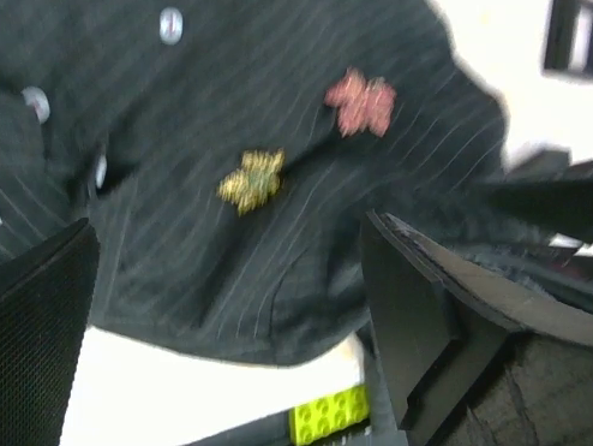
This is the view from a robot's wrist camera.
Query: I want a half-size crop that includes the white button at pixel 172,21. Which half do I discard, right or left?
Result: right
Query: Could the gripper sweep through the whole right half of the photo and hit the white button at pixel 172,21?
Result: no
